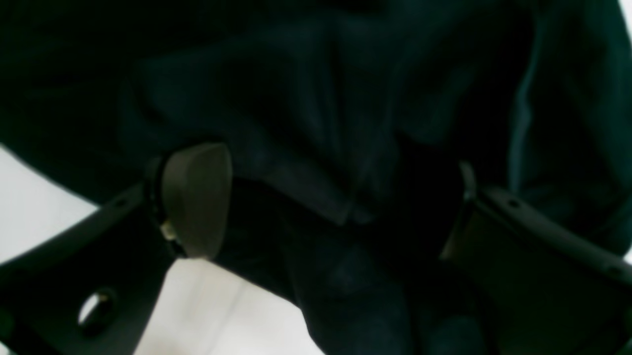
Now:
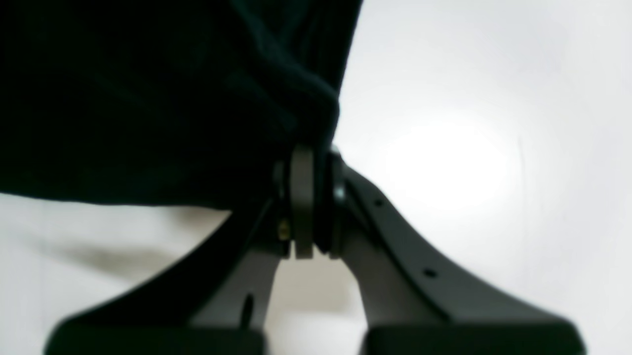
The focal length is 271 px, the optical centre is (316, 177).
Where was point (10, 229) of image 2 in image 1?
[210, 288]
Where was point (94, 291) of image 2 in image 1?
out of view
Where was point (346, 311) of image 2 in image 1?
out of view
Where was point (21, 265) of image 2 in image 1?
[209, 318]
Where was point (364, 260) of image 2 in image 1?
on the gripper
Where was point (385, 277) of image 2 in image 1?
on the gripper
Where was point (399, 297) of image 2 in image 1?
on the gripper
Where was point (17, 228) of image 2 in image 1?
[216, 290]
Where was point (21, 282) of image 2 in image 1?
[202, 330]
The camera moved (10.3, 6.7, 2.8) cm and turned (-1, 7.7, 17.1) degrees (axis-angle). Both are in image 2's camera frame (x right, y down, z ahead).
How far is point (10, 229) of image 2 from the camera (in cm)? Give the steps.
Same point in image 1: (210, 288)
Lens distortion: too large to triangulate
Estimated depth ≈ 15.2 cm
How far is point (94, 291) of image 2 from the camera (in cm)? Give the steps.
Same point in image 1: out of view, so can't triangulate
Estimated depth ≈ 15.0 cm
